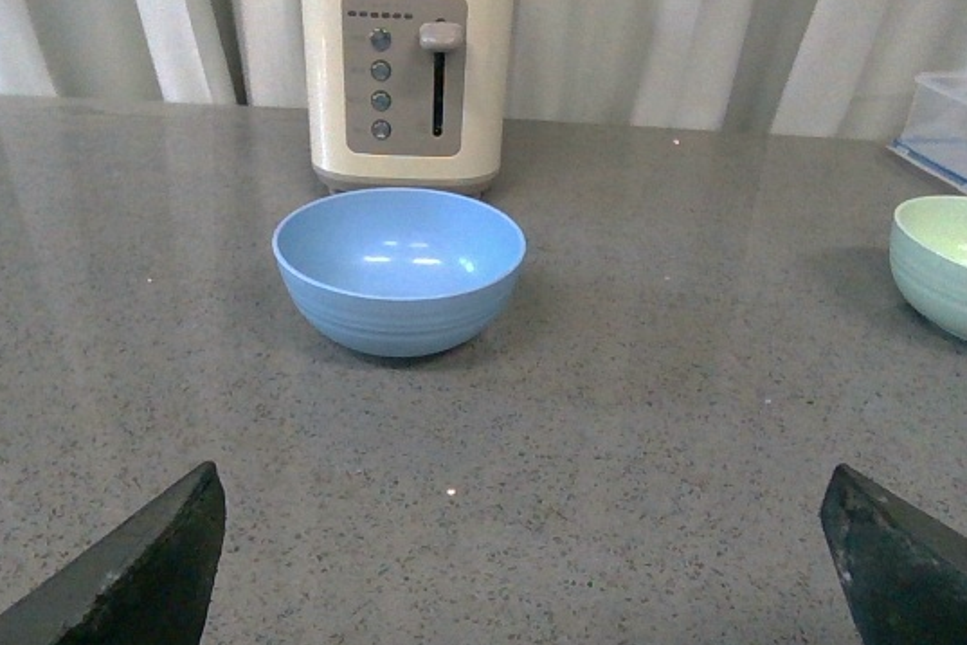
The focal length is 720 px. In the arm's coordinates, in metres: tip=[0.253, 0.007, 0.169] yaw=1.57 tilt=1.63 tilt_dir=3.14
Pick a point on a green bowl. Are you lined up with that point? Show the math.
Green bowl: at (951, 263)
Spot straight below the gripper: below the image
Offset right in the image ≈ 0.269 m
Offset up in the image ≈ 0.284 m
Image right, in the arm's axes = (cos(yaw), sin(yaw)) = (cos(1.57), sin(1.57)) = (0.001, 1.000)
Image up, in the arm's axes = (-sin(yaw), cos(yaw)) = (-1.000, 0.001)
Move = offset right × image right + offset up × image up = 0.269 × (0.001, 1.000) + 0.284 × (-1.000, 0.001) = (-0.284, 0.269) m
Target = tip + move = (0.253, 0.007) + (-0.284, 0.269) = (-0.031, 0.276) m
Length of the move = √((-0.284)² + 0.269²) = 0.391 m
Lined up (within 0.02 m)? 0.391 ≥ 0.02, so no
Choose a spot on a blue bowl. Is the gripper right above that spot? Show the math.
Blue bowl: at (400, 272)
Spot straight below the gripper: below the image
Offset right in the image ≈ -0.034 m
Offset up in the image ≈ 0.328 m
Image right, in the arm's axes = (cos(yaw), sin(yaw)) = (cos(1.57), sin(1.57)) = (0.001, 1.000)
Image up, in the arm's axes = (-sin(yaw), cos(yaw)) = (-1.000, 0.001)
Move = offset right × image right + offset up × image up = -0.034 × (0.001, 1.000) + 0.328 × (-1.000, 0.001) = (-0.328, -0.034) m
Target = tip + move = (0.253, 0.007) + (-0.328, -0.034) = (-0.075, -0.027) m
Length of the move = √((-0.328)² + (-0.034)²) = 0.330 m
Lined up (within 0.02 m)? 0.330 ≥ 0.02, so no
